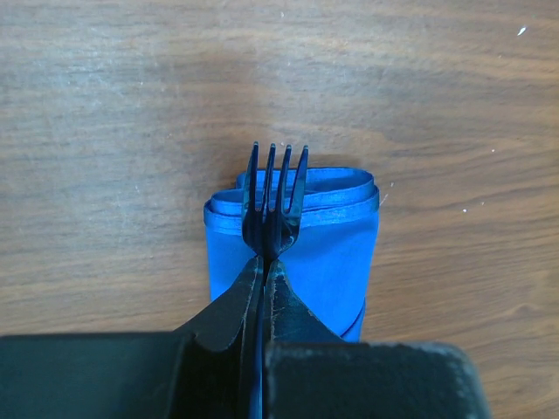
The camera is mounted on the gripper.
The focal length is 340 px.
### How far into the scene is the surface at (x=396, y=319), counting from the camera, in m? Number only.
0.227

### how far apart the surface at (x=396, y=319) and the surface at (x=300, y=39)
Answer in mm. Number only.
181

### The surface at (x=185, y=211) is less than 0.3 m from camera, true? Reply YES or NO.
YES

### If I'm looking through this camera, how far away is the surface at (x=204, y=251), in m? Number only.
0.188

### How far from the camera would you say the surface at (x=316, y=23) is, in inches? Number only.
6.1

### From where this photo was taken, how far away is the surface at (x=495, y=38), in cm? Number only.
17.1

